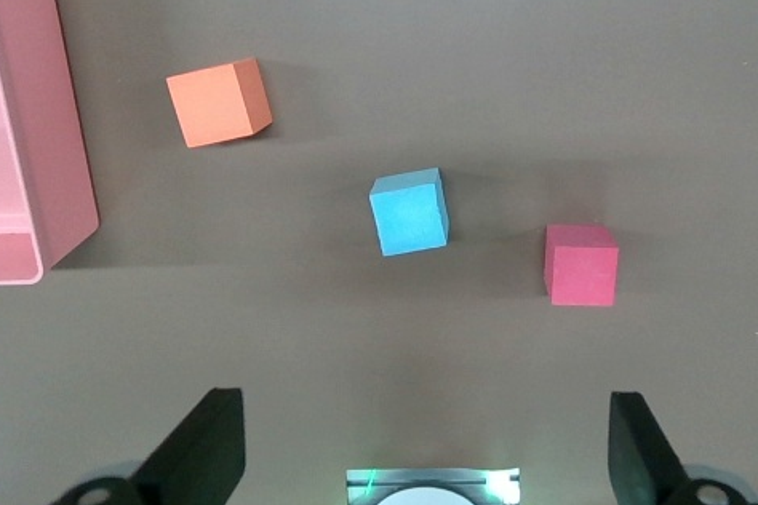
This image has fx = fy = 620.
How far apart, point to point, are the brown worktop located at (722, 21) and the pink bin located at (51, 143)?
24.0 inches

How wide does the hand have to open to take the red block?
2.6 inches

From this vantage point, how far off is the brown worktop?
22.4 inches

